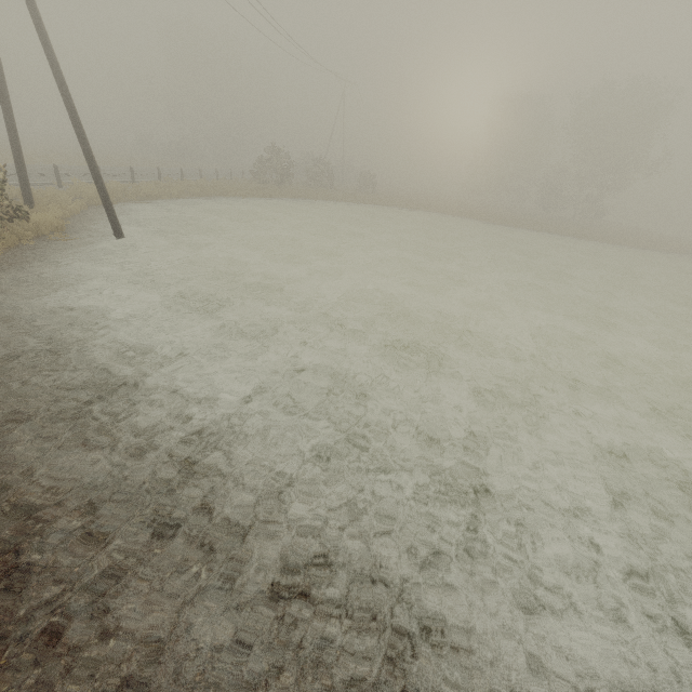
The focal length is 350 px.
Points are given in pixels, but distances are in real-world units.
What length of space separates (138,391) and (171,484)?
1908 mm

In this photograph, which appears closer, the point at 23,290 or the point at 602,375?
the point at 23,290

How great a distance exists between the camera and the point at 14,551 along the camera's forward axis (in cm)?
296

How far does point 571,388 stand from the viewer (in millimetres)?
7359

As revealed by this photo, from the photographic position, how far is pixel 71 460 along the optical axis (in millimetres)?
3861

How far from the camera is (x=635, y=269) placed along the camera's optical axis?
70.6 ft

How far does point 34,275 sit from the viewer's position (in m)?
8.16

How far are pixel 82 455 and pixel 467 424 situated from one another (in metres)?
5.27

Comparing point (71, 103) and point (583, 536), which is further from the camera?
point (71, 103)

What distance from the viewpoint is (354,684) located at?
2547 millimetres

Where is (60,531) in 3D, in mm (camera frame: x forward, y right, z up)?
(3174, -2623, -1701)

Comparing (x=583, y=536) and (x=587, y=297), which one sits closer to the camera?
(x=583, y=536)

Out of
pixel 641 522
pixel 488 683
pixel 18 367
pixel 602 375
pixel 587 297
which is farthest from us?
pixel 587 297

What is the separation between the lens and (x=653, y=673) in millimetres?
2939

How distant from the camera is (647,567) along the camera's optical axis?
3.84m

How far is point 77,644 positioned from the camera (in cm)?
250

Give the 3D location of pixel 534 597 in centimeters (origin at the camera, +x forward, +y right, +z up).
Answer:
(334, 182, -243)

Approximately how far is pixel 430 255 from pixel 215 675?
1710cm

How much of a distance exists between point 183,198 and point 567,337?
2193cm

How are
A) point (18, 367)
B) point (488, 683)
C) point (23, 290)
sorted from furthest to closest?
point (23, 290) → point (18, 367) → point (488, 683)

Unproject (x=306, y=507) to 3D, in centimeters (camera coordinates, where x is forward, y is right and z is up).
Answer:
(379, -43, -177)
